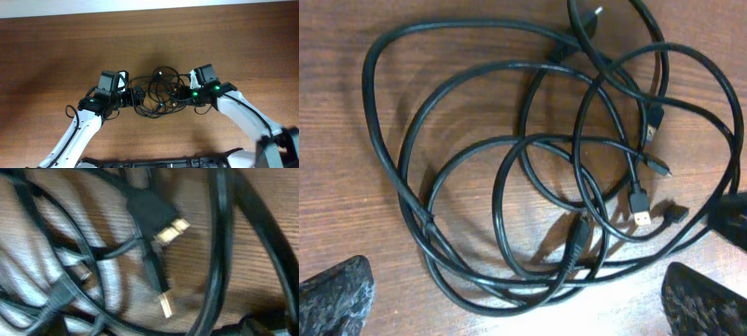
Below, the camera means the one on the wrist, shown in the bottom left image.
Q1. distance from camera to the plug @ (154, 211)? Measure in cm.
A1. 14.7cm

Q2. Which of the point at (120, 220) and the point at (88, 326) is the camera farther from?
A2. the point at (88, 326)

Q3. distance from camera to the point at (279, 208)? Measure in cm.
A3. 12.4cm

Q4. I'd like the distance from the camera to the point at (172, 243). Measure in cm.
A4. 15.6cm

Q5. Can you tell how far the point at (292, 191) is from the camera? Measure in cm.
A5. 11.9cm

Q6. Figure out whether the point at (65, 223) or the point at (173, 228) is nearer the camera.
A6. the point at (173, 228)

